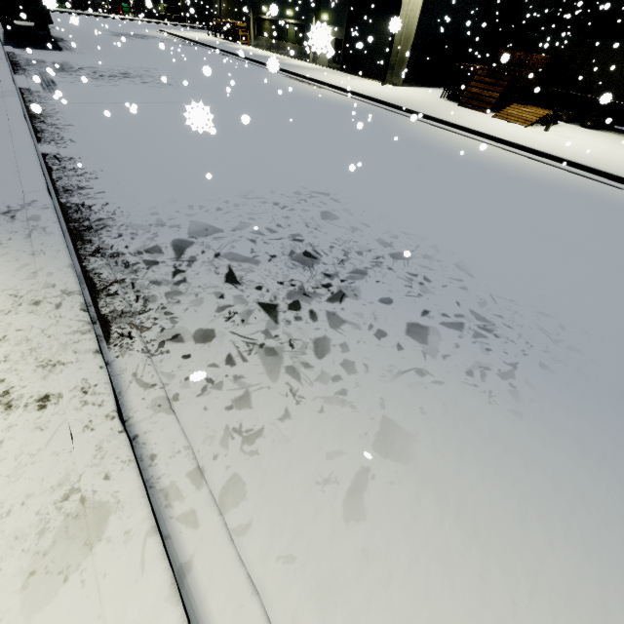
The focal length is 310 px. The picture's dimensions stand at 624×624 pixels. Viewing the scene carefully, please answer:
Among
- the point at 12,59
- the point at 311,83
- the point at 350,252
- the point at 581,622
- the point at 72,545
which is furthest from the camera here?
the point at 311,83

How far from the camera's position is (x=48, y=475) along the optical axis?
2.29 metres

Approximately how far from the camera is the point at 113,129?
910 cm

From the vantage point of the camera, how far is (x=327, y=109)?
14594mm

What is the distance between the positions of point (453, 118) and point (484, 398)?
1621 centimetres

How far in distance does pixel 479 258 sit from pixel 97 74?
18.9 metres

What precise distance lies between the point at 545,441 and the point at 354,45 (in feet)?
101

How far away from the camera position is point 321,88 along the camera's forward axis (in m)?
19.2

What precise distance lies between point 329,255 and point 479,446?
11.5 ft

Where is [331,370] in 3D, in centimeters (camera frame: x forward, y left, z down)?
(360, -22, 68)

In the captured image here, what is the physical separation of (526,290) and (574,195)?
21.7 feet

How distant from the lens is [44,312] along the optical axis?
3.41 metres

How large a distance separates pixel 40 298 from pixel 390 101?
60.1 ft

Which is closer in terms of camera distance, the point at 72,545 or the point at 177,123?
the point at 72,545

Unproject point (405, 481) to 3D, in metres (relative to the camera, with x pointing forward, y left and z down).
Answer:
(2.79, -0.83, 1.51)

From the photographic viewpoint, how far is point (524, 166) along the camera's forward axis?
11.1m

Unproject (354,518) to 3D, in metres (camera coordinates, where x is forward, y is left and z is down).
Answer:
(2.54, -0.35, 1.68)

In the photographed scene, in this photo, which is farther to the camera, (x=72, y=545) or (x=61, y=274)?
(x=61, y=274)

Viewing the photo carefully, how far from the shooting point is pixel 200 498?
245 centimetres

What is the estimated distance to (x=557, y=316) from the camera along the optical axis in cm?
482

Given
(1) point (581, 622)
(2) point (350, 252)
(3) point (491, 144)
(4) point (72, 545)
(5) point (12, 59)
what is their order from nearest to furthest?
(4) point (72, 545) < (1) point (581, 622) < (2) point (350, 252) < (3) point (491, 144) < (5) point (12, 59)

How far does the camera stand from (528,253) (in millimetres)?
6277

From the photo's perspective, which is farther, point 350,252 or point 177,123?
point 177,123
